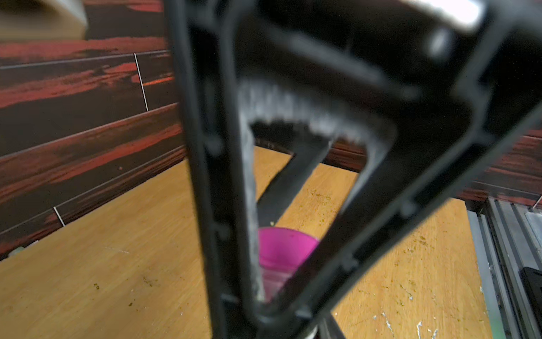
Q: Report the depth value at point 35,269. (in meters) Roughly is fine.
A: 0.36 meters
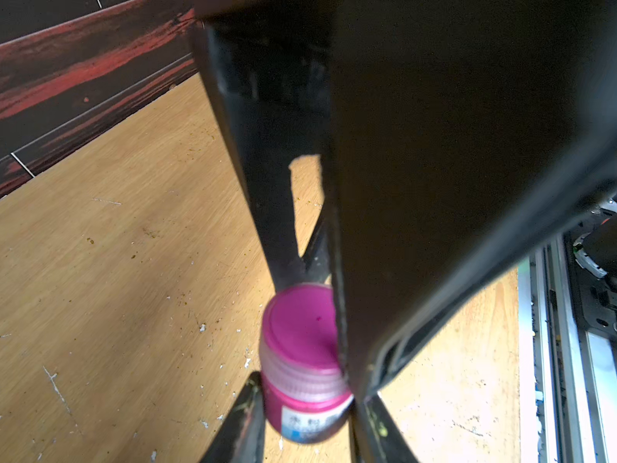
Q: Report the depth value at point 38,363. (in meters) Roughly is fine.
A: 0.24 meters
